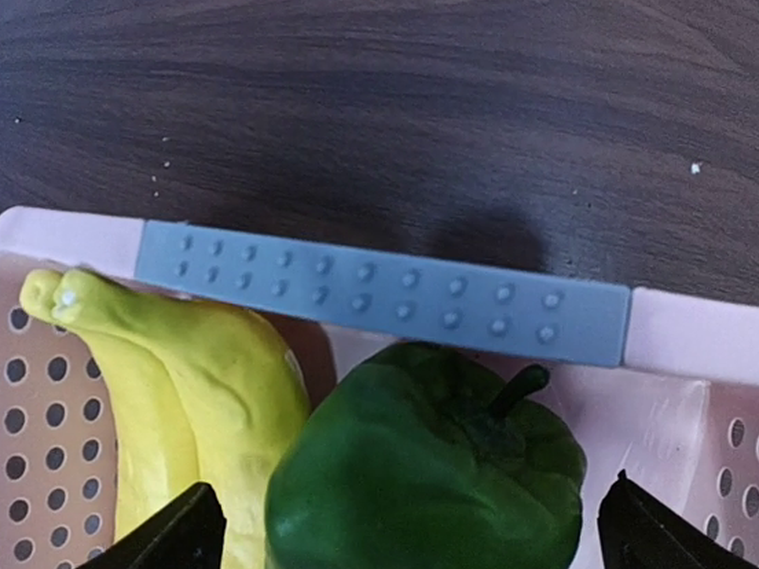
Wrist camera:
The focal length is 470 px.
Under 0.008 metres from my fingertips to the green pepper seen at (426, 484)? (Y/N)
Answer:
N
